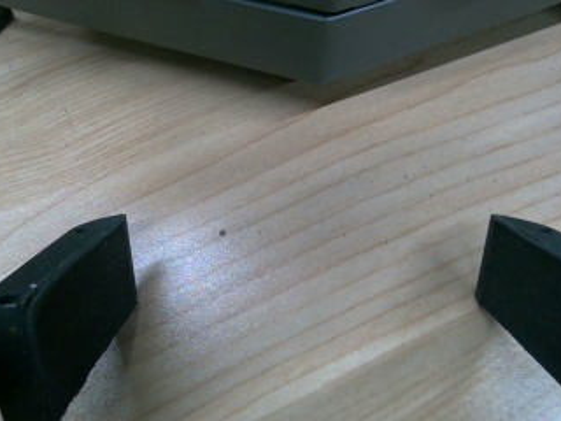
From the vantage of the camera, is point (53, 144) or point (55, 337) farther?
point (53, 144)

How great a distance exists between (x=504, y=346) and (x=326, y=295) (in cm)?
5.9

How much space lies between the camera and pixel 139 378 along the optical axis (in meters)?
0.104

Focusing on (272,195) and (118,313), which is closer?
(118,313)

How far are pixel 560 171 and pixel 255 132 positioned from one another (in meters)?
0.118

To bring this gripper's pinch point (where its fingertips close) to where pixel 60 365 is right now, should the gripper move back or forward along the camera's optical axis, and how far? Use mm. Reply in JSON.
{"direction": "back", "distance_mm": 50}

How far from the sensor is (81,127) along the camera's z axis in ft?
0.464

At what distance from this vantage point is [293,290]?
120 mm

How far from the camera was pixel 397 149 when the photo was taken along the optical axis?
148 mm

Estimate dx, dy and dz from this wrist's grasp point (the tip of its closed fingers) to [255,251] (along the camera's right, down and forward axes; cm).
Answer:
(-1.4, 0.6, 1.1)

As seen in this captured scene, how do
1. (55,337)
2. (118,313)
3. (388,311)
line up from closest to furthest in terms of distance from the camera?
(55,337) → (118,313) → (388,311)

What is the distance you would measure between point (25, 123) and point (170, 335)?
98 mm

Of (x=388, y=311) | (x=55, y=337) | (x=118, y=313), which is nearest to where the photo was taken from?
(x=55, y=337)

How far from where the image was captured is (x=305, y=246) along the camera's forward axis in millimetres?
131

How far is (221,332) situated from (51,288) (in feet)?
0.191

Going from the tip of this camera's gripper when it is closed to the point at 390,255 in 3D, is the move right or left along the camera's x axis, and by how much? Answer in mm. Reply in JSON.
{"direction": "right", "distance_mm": 32}

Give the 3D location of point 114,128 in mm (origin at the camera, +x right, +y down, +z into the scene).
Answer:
(-63, -31, 142)

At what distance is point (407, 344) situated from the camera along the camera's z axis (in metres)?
0.119

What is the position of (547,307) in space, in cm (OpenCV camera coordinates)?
(5.4, 2.0, 7.9)

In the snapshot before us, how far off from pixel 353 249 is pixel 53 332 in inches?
3.76

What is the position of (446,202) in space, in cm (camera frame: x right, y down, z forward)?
(6.0, -0.3, 14.1)

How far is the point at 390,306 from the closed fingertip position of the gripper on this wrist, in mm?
40

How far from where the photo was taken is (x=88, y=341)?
72mm

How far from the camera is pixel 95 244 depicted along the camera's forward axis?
0.247 feet

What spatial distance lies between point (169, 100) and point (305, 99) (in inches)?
2.17

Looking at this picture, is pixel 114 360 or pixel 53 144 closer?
pixel 114 360

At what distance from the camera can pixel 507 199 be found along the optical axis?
0.467 ft
